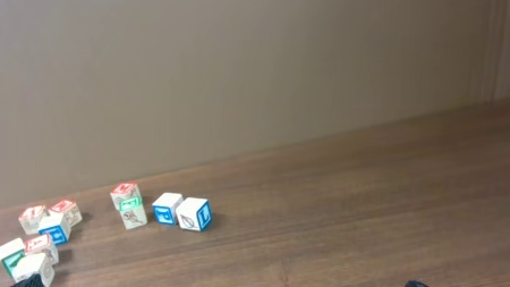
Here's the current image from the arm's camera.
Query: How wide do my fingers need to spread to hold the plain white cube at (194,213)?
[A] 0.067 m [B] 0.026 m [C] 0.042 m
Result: [C] 0.042 m
